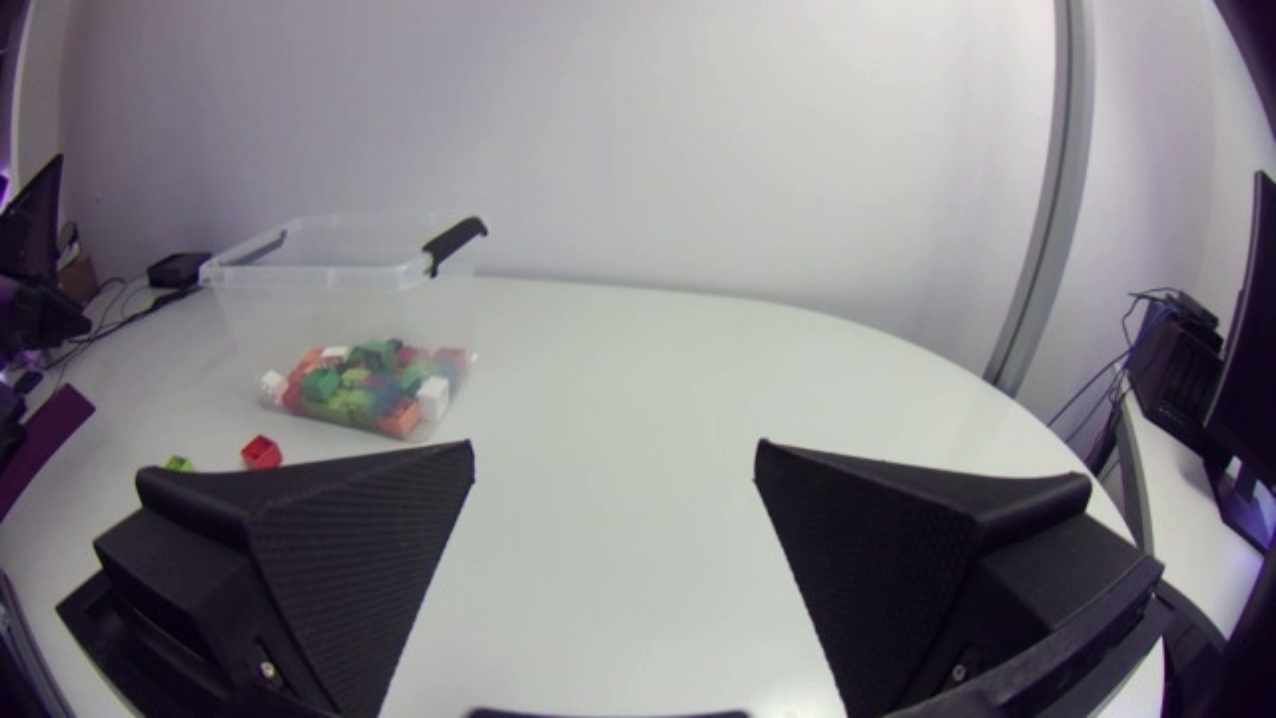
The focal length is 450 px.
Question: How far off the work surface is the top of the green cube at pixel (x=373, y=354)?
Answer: Roughly 11.0 cm

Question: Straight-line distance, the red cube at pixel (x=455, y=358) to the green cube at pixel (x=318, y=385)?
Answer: Roughly 14.8 cm

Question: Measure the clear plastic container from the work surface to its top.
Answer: Roughly 18.1 cm

